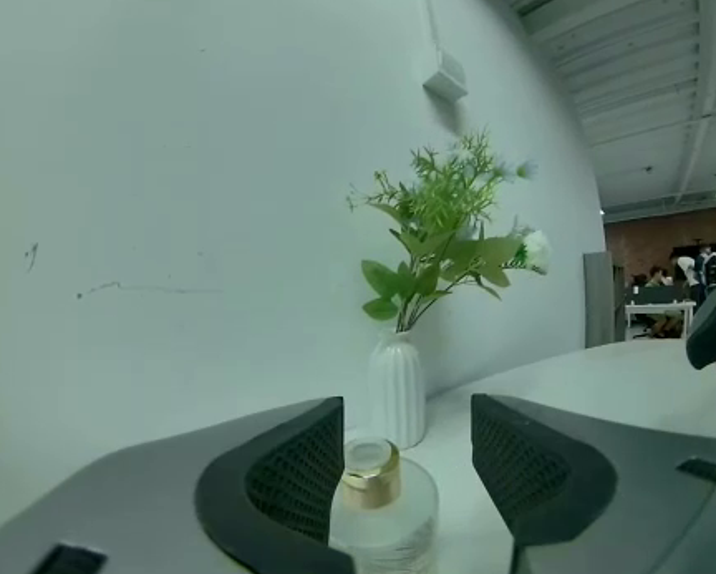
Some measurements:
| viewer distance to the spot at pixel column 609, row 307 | 0.799 m. |
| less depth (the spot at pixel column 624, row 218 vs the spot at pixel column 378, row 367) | The spot at pixel column 378, row 367. |
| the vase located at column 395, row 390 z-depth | 0.244 m. |
